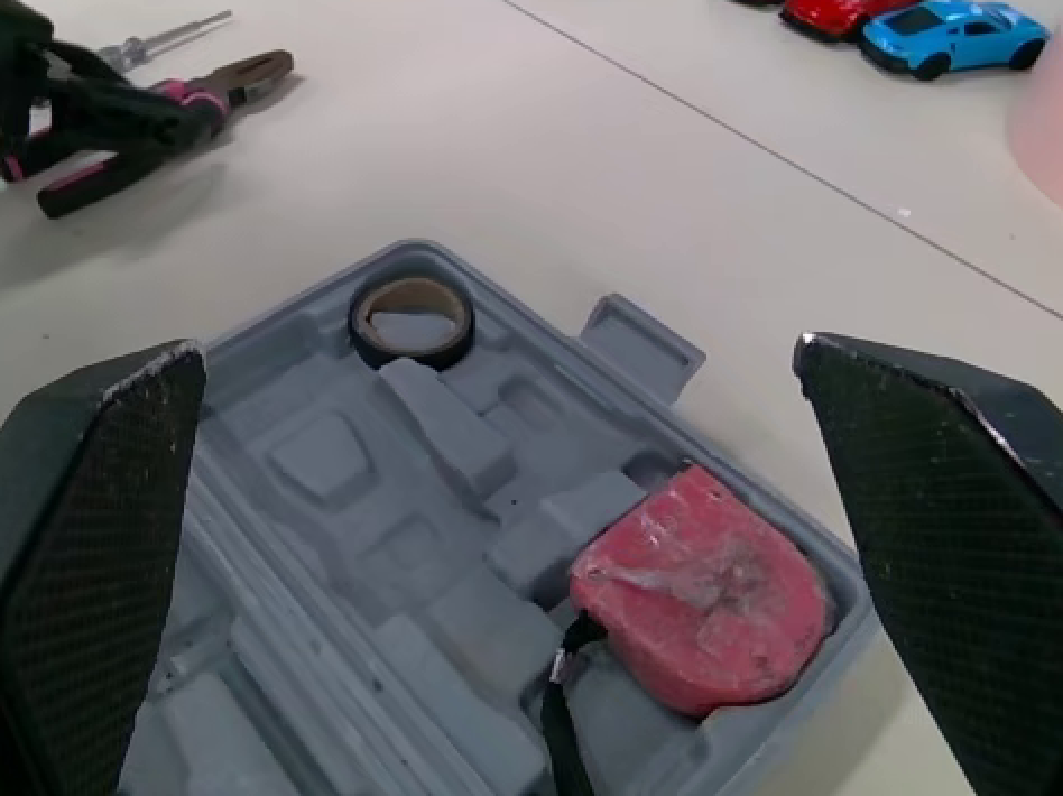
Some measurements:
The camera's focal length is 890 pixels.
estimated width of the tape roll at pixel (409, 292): 4.5 cm
